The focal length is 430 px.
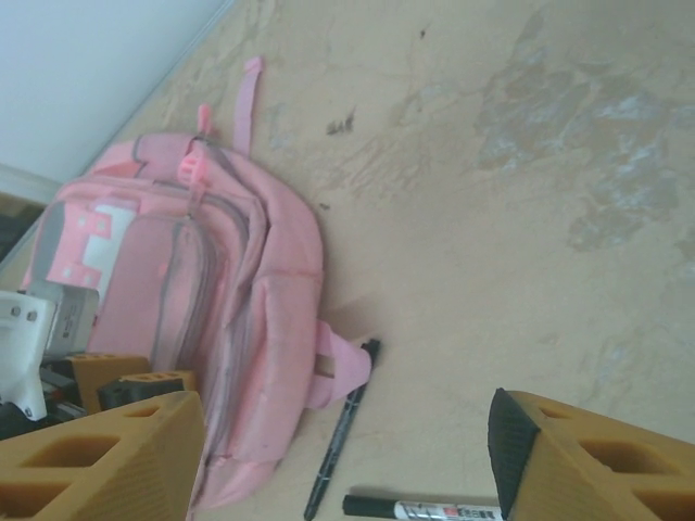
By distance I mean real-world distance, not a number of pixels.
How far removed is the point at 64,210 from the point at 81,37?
0.874ft

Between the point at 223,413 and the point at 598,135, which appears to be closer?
the point at 598,135

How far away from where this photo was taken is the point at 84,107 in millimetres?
669

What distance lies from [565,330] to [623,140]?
4.62 inches

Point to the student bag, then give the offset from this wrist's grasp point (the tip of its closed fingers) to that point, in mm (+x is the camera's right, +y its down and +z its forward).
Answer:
(217, 282), offset (-102, -14, 245)

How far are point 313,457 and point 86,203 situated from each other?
1.194 feet

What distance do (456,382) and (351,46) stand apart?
0.306 m

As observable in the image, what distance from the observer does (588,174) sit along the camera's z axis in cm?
25.7

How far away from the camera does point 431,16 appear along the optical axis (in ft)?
1.139

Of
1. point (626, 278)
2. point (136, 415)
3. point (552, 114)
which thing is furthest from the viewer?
point (552, 114)

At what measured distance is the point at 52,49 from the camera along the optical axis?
580 mm

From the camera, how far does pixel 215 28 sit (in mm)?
530

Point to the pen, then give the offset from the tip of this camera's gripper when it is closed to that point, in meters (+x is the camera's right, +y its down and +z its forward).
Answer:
[342,434], offset (-0.002, 0.094, 0.215)

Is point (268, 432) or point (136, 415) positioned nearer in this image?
point (136, 415)

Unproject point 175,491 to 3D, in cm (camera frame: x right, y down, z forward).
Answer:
(-3.3, 4.5, 8.2)

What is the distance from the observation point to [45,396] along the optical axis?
253mm

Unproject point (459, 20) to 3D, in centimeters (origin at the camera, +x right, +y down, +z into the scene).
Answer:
(9.0, -18.6, 33.2)

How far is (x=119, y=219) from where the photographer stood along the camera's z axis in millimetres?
421

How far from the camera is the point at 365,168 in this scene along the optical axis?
0.352 meters
